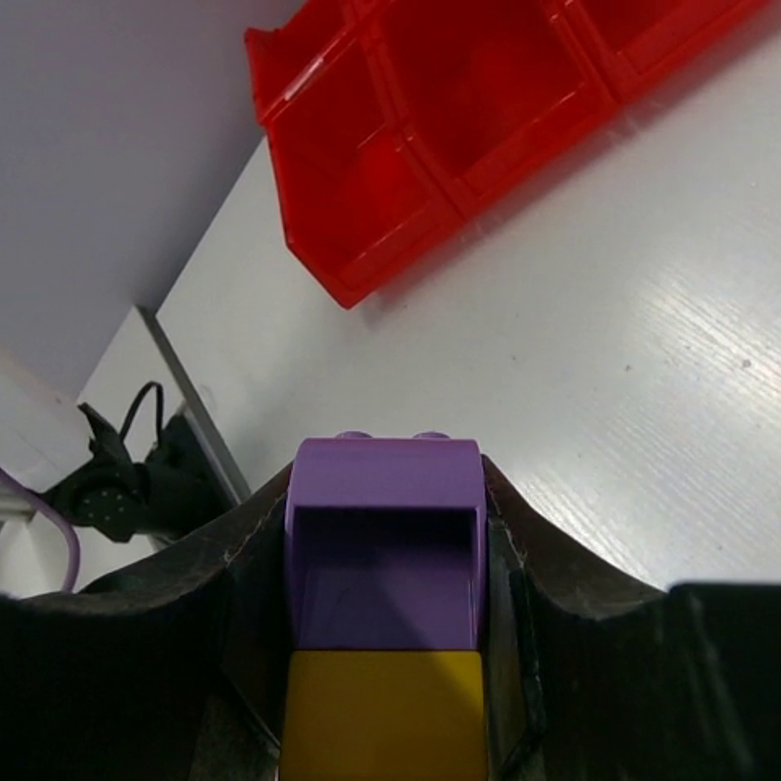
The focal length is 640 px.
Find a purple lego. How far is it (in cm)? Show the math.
Pixel: (384, 513)
Edges: (385, 440), (385, 650)
Size in pixels = 650 - 440 = 210 px
Real size ≈ 3.5 cm
Depth = focal length · real size / size in pixels = 640 · 3.5 / 210 = 10.7 cm
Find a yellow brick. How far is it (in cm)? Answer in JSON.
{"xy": [370, 715], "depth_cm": 9.8}
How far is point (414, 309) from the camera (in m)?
0.49
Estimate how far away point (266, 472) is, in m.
0.55
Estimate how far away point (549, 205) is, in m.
0.43
